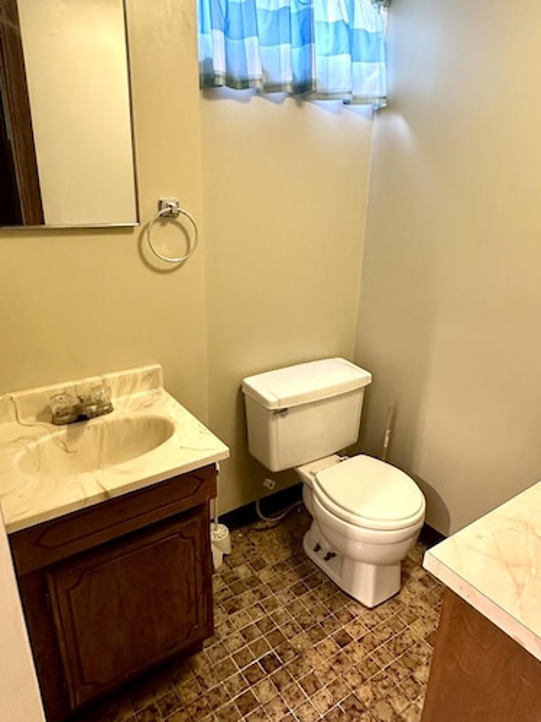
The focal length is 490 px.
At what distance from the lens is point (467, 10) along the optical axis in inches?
60.9

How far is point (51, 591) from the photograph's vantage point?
1185 mm

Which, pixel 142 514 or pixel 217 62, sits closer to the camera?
pixel 142 514

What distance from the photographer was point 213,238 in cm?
175

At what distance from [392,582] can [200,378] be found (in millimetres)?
1068

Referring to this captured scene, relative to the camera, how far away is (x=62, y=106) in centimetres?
131

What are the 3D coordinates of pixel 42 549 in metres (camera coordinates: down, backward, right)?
(0.42, -1.13, -0.51)

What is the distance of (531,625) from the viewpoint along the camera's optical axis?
68cm

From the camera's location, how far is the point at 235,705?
4.94 ft

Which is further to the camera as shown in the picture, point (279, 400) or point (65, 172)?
point (279, 400)

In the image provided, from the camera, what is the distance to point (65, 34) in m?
1.26

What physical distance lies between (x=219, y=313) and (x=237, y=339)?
0.14 m

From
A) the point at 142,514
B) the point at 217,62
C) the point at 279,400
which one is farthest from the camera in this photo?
the point at 279,400

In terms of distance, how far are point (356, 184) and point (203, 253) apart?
30.9 inches

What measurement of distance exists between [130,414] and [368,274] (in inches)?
47.4

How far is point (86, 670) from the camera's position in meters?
1.32

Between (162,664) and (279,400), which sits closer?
(162,664)

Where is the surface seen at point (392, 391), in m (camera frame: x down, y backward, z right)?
(0.13, -2.16, 0.56)

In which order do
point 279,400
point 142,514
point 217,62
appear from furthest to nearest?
point 279,400, point 217,62, point 142,514

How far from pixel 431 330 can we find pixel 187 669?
4.82 feet

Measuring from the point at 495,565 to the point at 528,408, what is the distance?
3.33 ft

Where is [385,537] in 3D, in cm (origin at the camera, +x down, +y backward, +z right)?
(60, -165, 40)

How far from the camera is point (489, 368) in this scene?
5.68 ft
